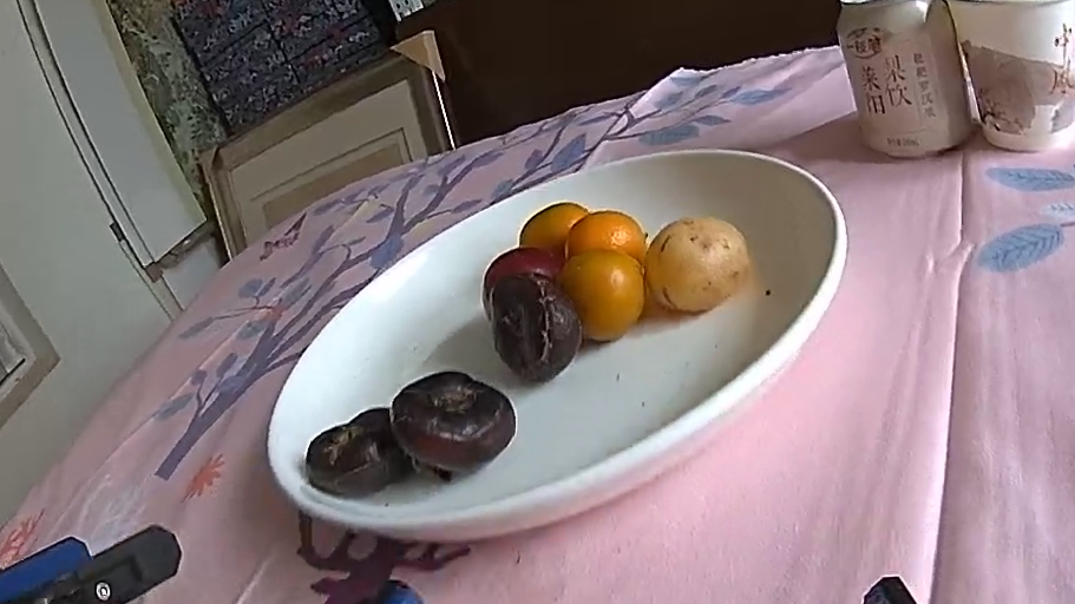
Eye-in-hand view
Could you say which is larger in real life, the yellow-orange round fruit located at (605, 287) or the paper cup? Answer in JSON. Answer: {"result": "paper cup"}
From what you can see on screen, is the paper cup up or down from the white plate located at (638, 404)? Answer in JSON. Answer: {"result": "up"}
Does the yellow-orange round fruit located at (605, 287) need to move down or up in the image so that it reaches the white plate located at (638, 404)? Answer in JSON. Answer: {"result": "down"}
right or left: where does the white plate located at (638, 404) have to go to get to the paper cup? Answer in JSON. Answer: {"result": "right"}
